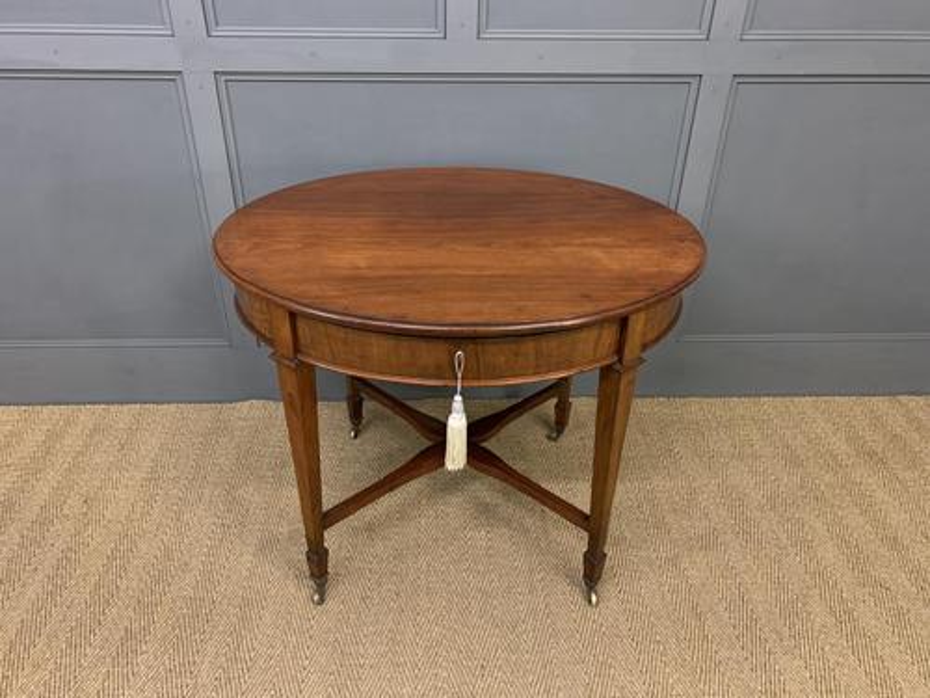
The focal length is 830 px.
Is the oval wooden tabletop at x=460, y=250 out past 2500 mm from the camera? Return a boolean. False
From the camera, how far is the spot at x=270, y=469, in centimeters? About 220.1 cm.
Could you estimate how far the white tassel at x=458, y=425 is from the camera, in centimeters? It's 146.4 cm away.
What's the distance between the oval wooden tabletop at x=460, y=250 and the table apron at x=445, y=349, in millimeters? I'd say 245 mm.
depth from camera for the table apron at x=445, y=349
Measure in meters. Somewhere near 1.385 m.
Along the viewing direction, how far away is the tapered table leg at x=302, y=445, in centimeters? 161.3 cm or so.
